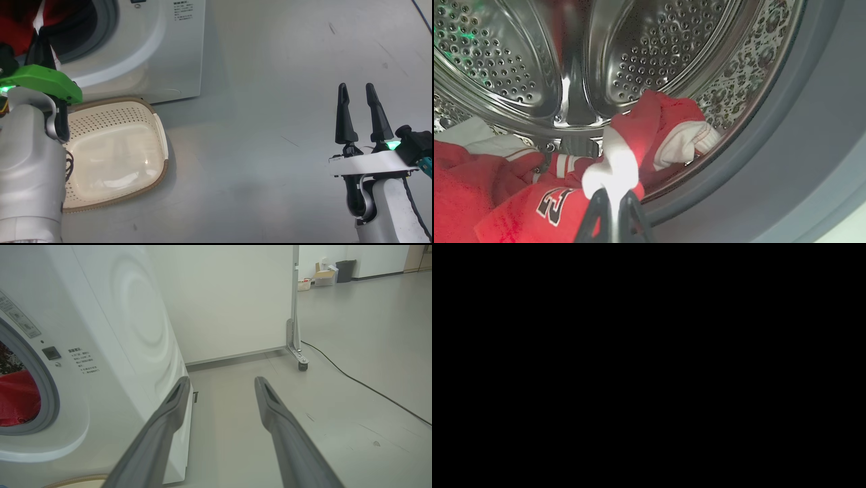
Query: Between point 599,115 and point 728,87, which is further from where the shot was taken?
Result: point 599,115
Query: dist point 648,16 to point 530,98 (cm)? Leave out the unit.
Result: 20.6
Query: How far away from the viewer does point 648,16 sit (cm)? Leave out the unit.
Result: 42.4
